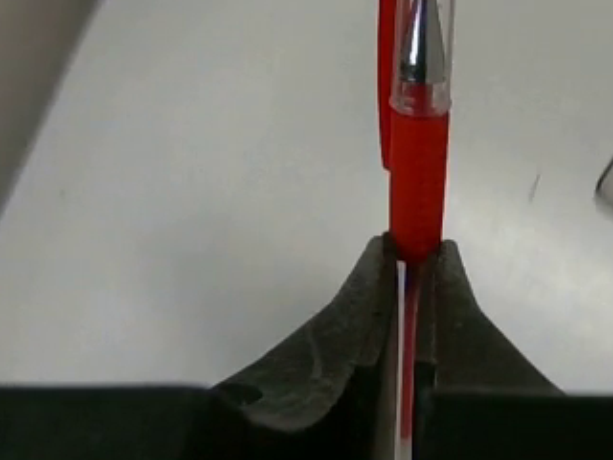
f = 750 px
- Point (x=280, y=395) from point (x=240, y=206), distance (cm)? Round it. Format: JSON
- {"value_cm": 41}
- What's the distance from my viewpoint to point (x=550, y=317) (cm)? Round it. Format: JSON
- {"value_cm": 37}
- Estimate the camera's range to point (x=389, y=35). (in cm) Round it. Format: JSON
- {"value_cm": 11}
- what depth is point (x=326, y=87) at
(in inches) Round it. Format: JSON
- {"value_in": 18}
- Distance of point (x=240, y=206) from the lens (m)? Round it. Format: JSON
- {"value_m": 0.49}
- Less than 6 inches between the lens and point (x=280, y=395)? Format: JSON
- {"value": true}
